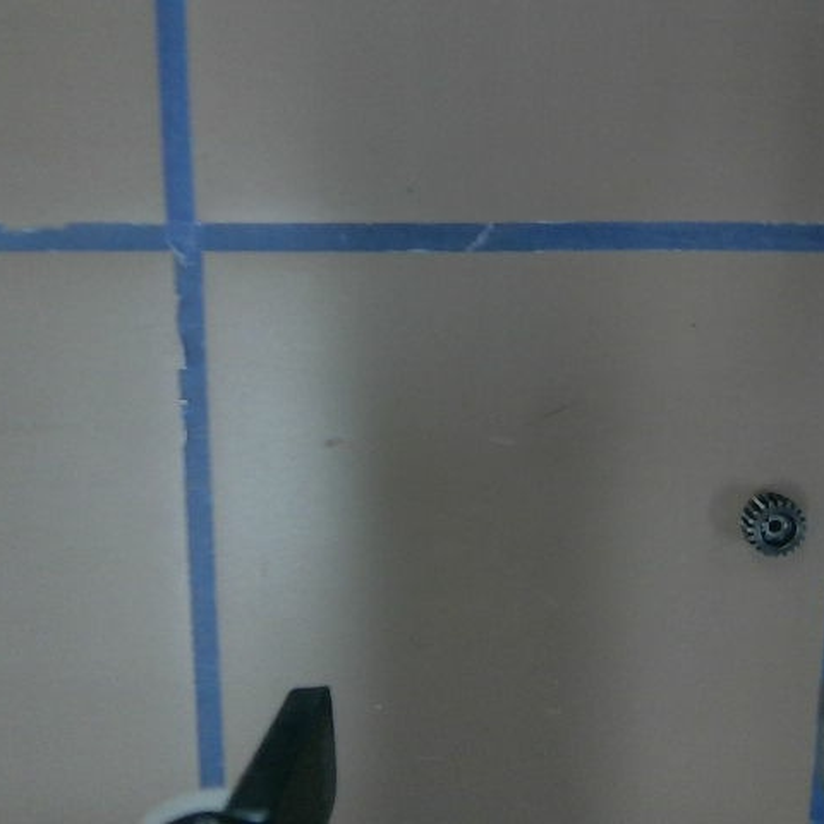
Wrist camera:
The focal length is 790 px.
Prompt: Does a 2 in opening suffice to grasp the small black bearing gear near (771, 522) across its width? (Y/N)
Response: Y

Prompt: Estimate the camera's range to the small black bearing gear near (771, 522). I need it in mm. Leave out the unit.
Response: 295

